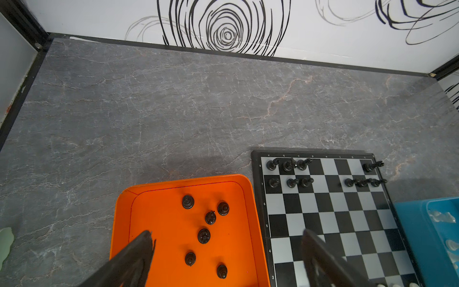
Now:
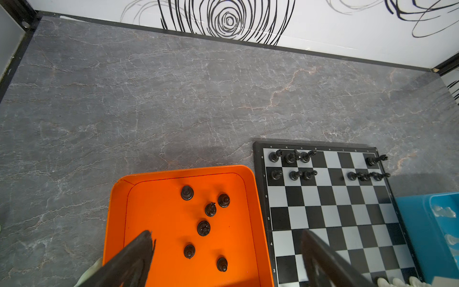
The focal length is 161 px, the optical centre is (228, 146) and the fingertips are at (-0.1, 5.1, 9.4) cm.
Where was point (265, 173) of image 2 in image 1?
[262, 181]
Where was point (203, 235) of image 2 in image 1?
[203, 242]
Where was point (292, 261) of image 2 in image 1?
[291, 268]
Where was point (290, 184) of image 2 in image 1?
[287, 192]
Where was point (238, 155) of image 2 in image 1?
[237, 164]
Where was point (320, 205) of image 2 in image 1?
[318, 211]
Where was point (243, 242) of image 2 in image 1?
[243, 249]
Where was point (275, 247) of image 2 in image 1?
[273, 254]
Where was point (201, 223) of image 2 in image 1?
[201, 231]
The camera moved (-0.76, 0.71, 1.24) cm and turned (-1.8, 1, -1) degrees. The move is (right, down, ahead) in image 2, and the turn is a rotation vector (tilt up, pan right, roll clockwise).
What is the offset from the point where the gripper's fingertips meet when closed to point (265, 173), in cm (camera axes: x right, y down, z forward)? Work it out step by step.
In image 1: (262, 181)
Lens distortion: small
Without the rotation = (262, 181) rotated by (1.8, -1, 1) degrees = (258, 176)
Shift in x = 258 − 265 = -7 px, too small to triangulate
Depth ≈ 27.9 cm
Right of the camera ≈ 6.4 cm
Down from the camera ≈ 4.4 cm
From the fingertips = (right, down, depth) − fingertips = (6.4, 4.4, 27.9) − (-0.1, 5.1, 9.4) = (6.5, -0.7, 18.5) cm
Would the fingertips close on that exact spot? no
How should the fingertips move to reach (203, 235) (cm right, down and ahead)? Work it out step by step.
In image 1: (203, 242)
Lens distortion: small
Without the rotation = (203, 242) rotated by (1.8, -1, 1) degrees = (199, 235)
Shift in x = 199 − 203 = -4 px, too small to triangulate
Depth ≈ 23.2 cm
Right of the camera ≈ -3.6 cm
Down from the camera ≈ 12.0 cm
From the fingertips = (right, down, depth) − fingertips = (-3.6, 12.0, 23.2) − (-0.1, 5.1, 9.4) = (-3.5, 6.9, 13.8) cm
Would the fingertips close on that exact spot? no
